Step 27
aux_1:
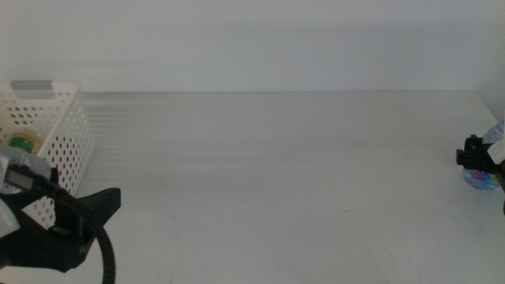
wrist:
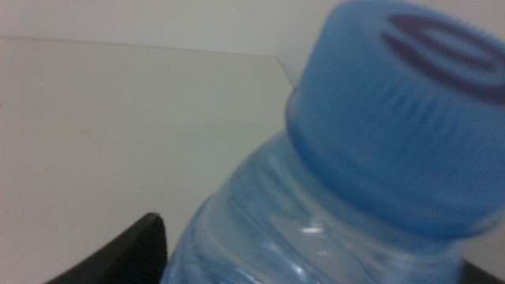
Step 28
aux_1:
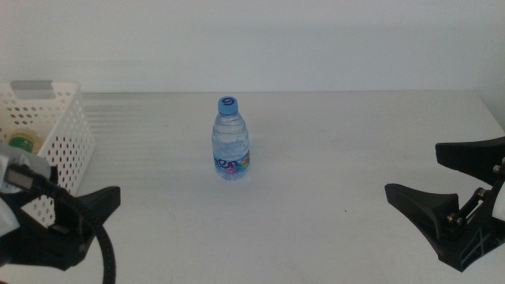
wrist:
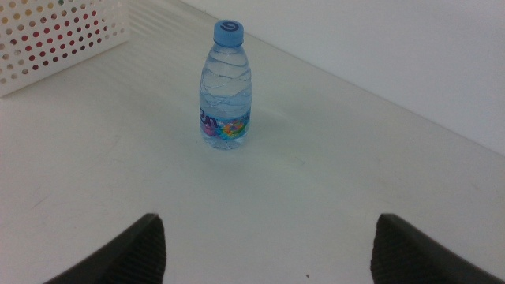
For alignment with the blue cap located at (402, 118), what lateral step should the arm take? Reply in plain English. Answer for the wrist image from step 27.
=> Relative to the jaws, the side-to-side position of the blue cap located at (402, 118) is 118 mm to the right.
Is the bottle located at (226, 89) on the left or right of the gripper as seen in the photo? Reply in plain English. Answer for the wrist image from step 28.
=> Relative to the end effector, the bottle located at (226, 89) falls on the left.
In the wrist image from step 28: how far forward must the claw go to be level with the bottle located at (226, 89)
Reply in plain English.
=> The forward offset of the bottle located at (226, 89) from the gripper's fingertips along the tool axis is 303 mm.
